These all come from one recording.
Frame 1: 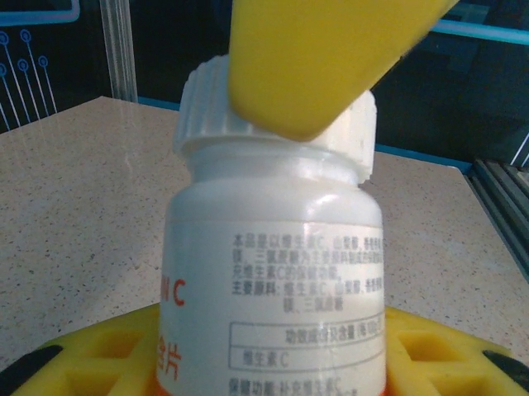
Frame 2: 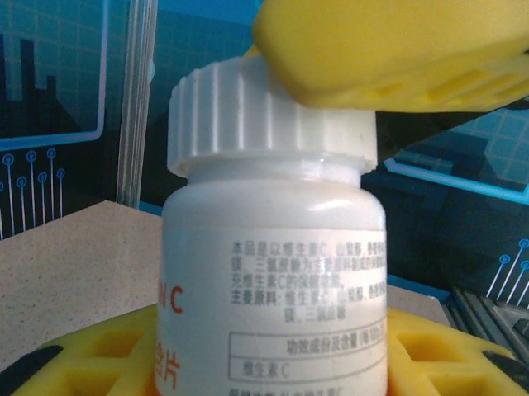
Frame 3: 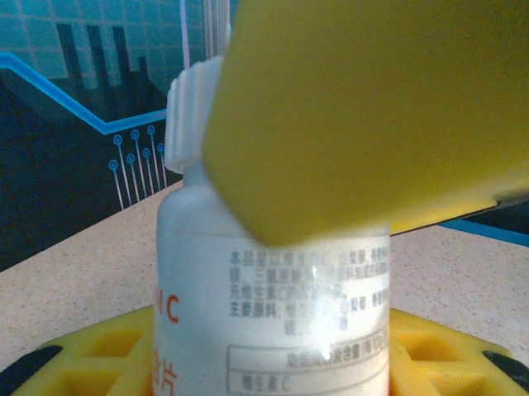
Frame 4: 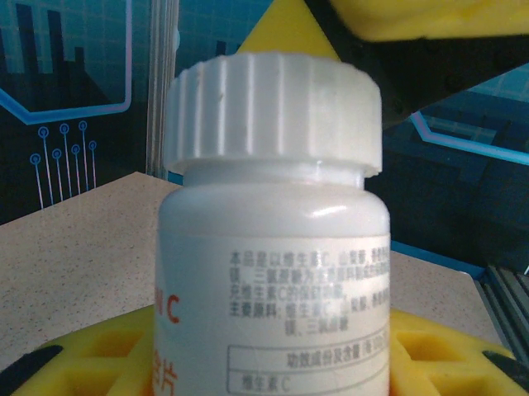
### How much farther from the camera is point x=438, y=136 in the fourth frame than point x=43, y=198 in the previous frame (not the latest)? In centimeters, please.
11.3

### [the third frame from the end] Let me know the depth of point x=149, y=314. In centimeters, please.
7.5

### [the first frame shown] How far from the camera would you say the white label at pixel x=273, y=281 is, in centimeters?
4.6

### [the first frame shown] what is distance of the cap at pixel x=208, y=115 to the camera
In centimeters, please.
5.3

